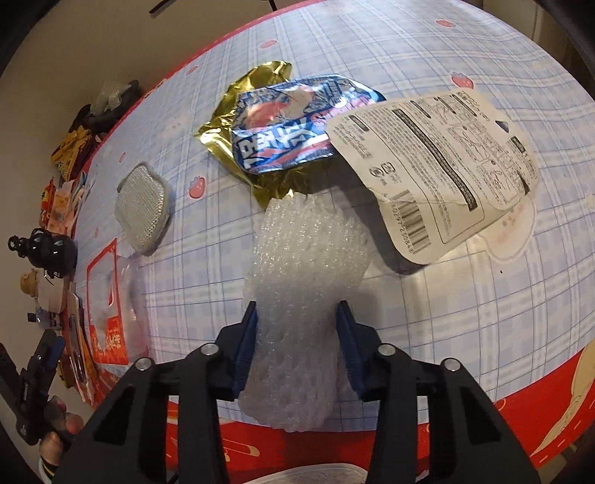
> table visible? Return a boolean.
true
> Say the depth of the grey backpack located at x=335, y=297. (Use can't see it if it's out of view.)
can't see it
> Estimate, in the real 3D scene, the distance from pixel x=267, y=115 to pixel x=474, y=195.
about 0.154 m
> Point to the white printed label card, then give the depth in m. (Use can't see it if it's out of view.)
x=442, y=167, 0.111 m
